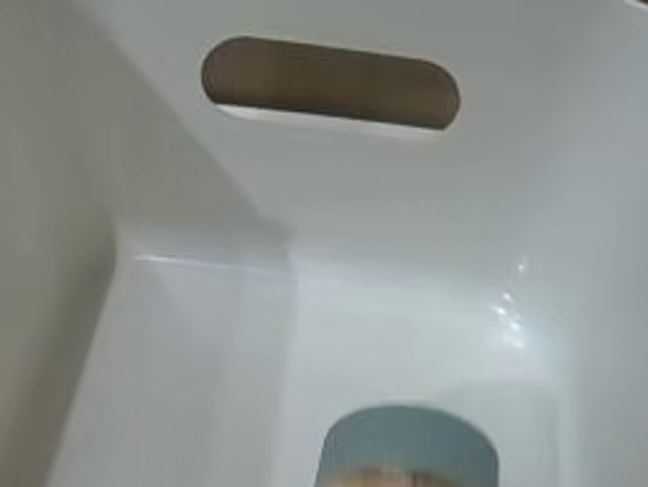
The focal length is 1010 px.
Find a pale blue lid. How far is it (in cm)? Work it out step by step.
Position in the image: (378, 439)
Endpoints: (325, 443), (500, 463)
Span in pixels = sqrt((500 - 325)^2 + (463 - 443)^2) = 176 px
True span: about 4.6 cm
Distance = focal length * true span / span in pixels = 1010 * 4.6 / 176 = 26.4 cm
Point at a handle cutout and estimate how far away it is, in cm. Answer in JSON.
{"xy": [248, 72], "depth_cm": 40.9}
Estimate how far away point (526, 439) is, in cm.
31.5
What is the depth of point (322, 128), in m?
0.321
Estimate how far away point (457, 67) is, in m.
0.296
